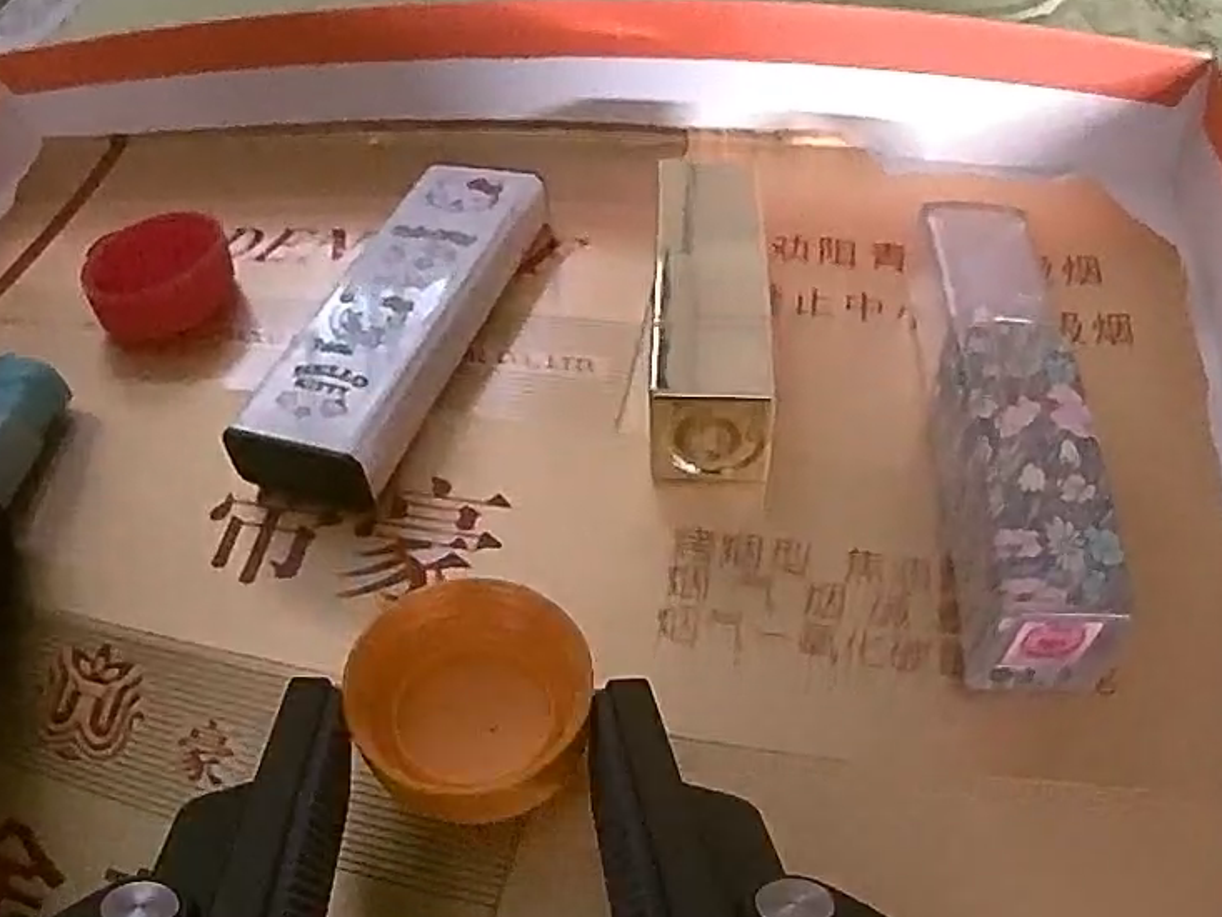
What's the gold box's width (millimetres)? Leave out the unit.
18

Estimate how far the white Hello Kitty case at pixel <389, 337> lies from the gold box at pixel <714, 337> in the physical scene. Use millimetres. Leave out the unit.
52

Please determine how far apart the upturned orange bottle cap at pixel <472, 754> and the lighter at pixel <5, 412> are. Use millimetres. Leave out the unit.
105

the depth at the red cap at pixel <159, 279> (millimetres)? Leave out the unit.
194

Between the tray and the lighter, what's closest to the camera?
lighter

